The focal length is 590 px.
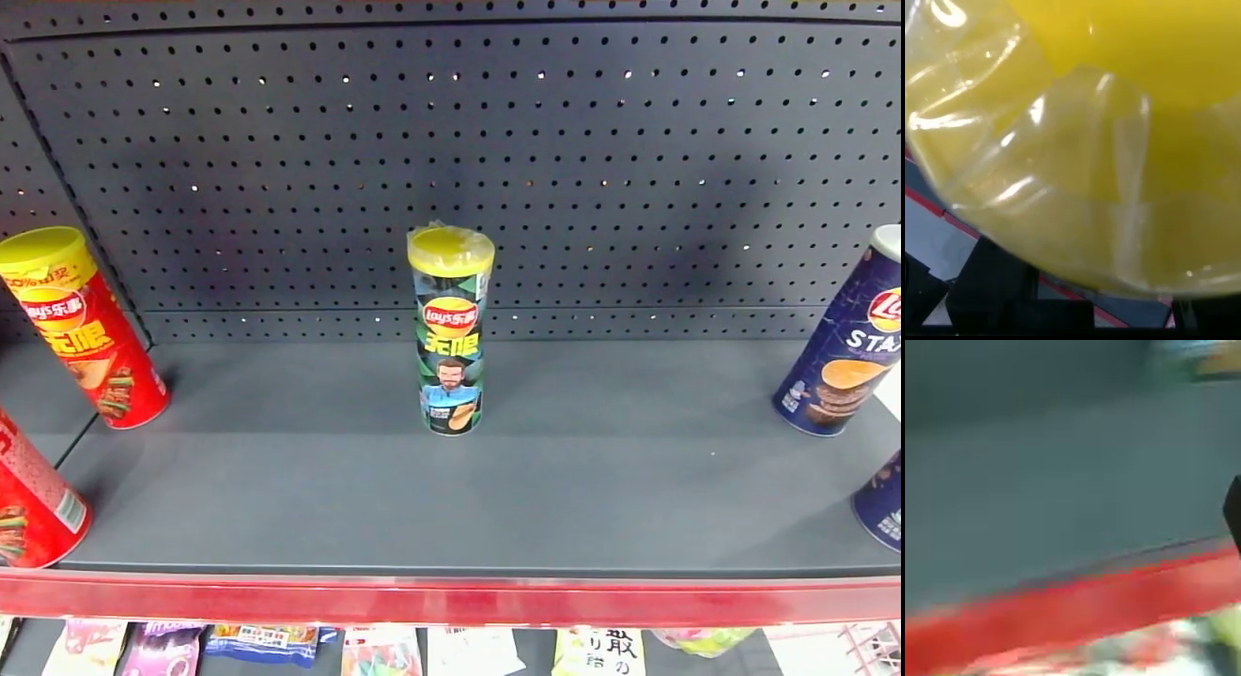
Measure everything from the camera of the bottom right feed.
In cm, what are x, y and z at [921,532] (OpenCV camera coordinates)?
(-9.0, 1.5, 33.8)

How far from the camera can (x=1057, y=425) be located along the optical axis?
423 millimetres

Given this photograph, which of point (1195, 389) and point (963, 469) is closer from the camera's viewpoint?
point (963, 469)

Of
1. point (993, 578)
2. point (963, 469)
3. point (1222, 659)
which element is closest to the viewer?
point (993, 578)

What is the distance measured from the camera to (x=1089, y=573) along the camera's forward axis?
33.7 centimetres

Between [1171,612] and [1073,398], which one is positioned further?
[1073,398]

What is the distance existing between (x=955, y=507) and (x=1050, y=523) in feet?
0.193

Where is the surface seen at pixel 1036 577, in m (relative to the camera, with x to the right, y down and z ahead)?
(-0.022, 0.039, 0.328)

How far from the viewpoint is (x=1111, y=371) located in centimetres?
47.9

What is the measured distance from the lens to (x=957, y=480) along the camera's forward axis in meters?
0.372

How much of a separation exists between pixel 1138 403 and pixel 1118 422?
0.030 meters

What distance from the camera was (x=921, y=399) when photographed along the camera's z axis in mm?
426

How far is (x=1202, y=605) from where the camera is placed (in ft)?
1.204

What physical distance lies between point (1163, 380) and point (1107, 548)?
183 millimetres

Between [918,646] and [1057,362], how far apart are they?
0.887 feet

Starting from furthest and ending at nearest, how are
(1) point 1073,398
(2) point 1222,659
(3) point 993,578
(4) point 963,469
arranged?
(2) point 1222,659
(1) point 1073,398
(4) point 963,469
(3) point 993,578

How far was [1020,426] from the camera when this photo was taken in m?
0.418

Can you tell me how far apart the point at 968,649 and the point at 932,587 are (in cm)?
3.9

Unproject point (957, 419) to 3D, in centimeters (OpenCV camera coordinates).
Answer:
(-8.4, -6.3, 41.5)

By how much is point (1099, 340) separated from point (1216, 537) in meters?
0.219

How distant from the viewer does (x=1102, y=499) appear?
14.83 inches

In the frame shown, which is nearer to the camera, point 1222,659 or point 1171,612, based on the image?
point 1171,612

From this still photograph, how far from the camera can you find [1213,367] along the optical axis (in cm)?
47.6
